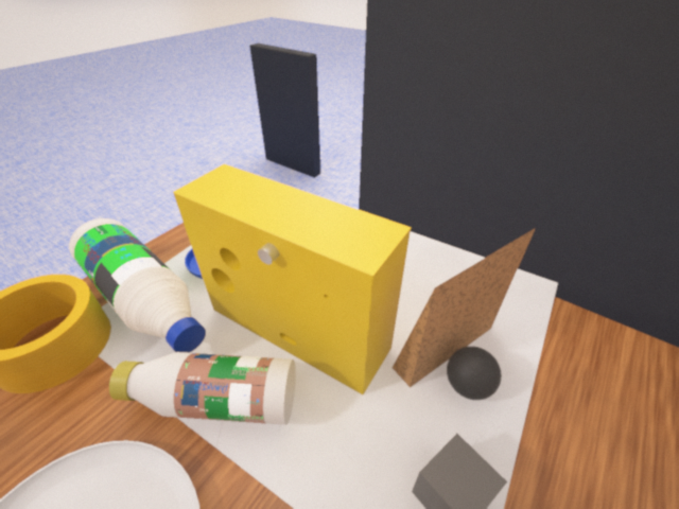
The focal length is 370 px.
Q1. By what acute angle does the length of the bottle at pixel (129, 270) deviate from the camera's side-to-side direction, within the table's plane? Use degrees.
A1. 43

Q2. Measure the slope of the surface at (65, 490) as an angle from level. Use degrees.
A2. 0

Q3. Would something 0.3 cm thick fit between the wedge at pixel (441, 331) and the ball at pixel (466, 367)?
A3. yes

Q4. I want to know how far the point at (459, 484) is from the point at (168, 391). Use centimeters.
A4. 20.9

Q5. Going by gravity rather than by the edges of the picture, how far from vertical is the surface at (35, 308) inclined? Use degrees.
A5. 0

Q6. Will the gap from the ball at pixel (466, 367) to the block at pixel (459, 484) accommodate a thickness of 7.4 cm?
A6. no

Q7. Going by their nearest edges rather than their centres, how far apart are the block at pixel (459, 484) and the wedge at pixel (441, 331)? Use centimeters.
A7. 5.8

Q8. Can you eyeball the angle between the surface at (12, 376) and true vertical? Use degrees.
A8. 0

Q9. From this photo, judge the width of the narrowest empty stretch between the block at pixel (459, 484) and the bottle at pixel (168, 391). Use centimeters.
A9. 9.9

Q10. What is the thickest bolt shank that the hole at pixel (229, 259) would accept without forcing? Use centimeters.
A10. 2.3

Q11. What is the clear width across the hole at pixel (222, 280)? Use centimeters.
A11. 2.8

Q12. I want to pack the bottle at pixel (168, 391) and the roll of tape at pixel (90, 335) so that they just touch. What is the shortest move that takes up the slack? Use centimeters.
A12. 5.4

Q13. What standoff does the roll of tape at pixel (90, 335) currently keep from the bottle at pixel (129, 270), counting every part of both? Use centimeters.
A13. 0.6

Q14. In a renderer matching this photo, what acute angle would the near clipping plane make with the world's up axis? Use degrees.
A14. 41

